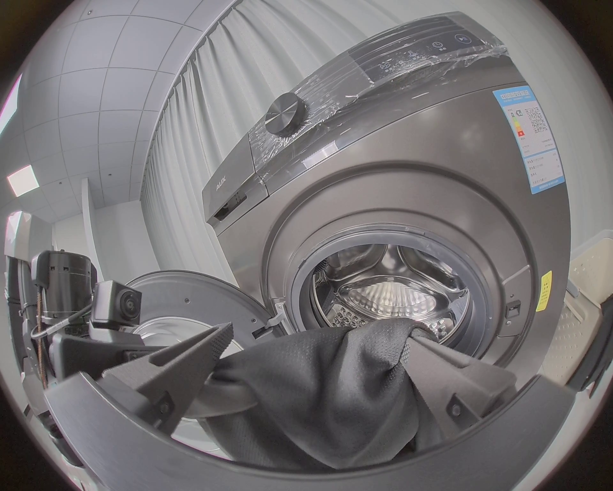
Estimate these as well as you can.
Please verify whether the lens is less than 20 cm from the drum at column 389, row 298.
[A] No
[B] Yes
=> A
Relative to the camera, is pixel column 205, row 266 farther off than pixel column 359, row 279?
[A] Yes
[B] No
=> A
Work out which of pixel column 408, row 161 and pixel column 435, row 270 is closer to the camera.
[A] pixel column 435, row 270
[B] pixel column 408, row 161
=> B
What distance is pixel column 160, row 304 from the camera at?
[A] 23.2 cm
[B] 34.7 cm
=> A
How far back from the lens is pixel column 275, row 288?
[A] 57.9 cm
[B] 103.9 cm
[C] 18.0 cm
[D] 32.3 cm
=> D
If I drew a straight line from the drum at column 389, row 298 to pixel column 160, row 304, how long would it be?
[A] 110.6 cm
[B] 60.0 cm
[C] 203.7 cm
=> B
